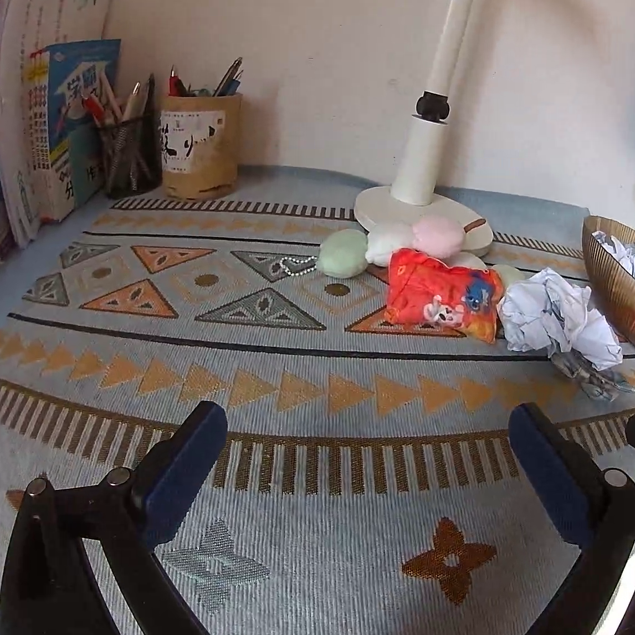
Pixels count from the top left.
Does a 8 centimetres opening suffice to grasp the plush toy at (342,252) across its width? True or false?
true
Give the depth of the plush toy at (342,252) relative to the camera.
25 centimetres
